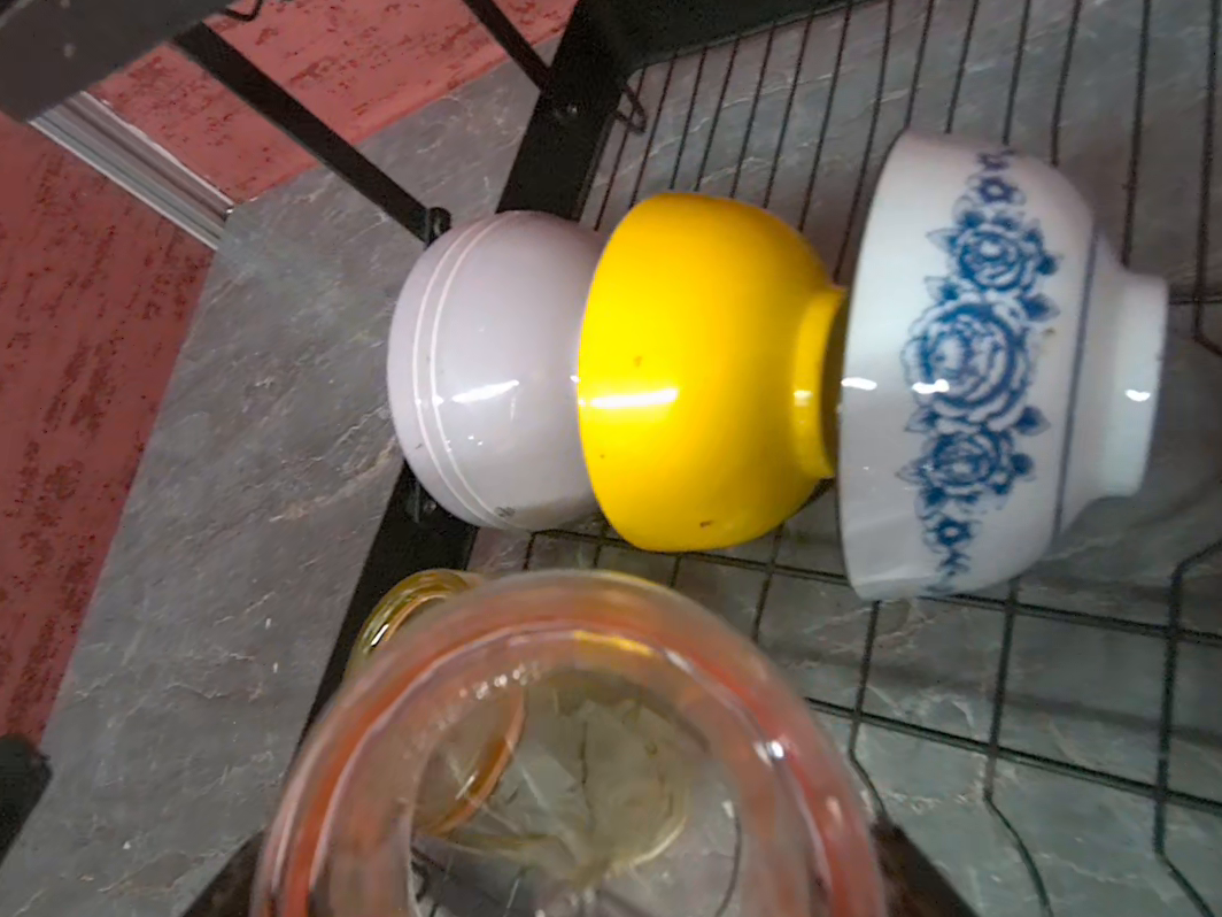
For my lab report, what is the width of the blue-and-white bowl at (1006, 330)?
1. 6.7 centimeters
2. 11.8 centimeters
1
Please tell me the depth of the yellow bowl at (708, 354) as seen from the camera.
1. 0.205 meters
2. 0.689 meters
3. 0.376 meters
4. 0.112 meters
1
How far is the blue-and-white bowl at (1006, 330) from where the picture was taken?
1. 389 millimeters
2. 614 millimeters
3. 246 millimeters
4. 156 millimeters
4
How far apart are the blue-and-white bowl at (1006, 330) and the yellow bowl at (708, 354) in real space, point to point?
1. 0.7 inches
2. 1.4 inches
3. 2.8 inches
3
